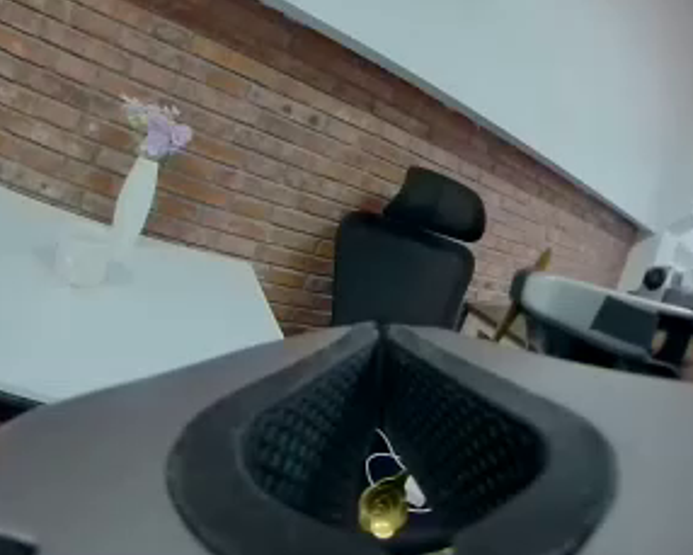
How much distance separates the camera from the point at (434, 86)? 37.6 in
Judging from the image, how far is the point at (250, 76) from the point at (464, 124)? 31.2 in
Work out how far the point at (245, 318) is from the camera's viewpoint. 32.4 in
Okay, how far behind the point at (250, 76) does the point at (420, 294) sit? 13.8 in
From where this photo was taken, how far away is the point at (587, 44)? 45.6 in
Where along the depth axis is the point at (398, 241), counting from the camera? 44.4 in
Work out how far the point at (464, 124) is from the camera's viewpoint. 48.1 in
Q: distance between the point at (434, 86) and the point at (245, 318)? 32.2 in
